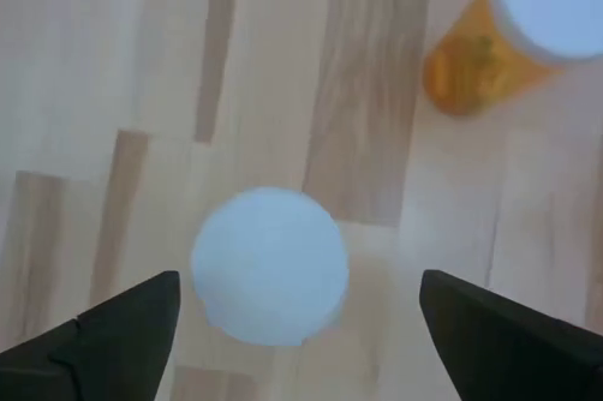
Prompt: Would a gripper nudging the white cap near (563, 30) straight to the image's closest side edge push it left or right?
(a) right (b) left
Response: a

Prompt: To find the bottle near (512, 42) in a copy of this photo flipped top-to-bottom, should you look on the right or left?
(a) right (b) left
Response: a

